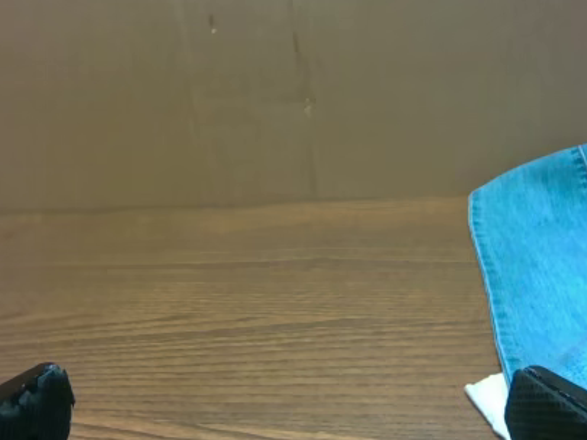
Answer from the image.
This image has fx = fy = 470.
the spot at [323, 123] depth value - 60 cm
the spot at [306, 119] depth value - 60 cm
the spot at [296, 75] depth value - 58 cm
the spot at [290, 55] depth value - 57 cm
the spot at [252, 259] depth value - 52 cm
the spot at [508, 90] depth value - 54 cm
